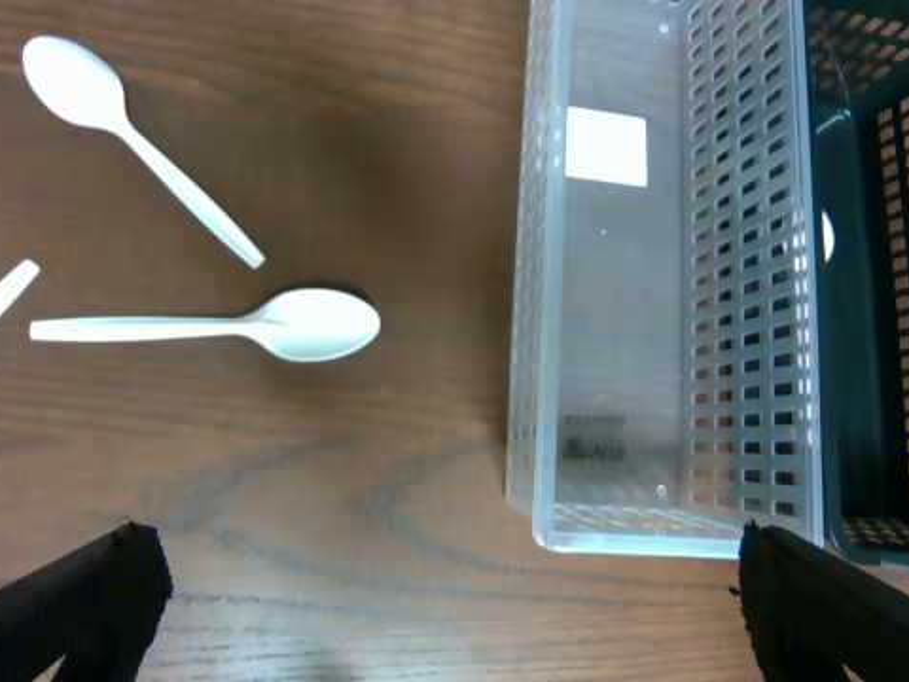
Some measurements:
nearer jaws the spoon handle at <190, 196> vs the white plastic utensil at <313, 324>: the white plastic utensil
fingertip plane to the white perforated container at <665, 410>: 22.7 centimeters
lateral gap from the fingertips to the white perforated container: 12.5 centimeters to the right
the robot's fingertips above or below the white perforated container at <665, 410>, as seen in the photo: below
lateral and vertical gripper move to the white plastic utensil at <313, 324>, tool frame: 6.7 centimeters to the left; 5.8 centimeters down
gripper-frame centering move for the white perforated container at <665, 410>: 12.5 centimeters to the right; 11.7 centimeters down
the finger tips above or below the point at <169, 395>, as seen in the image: below
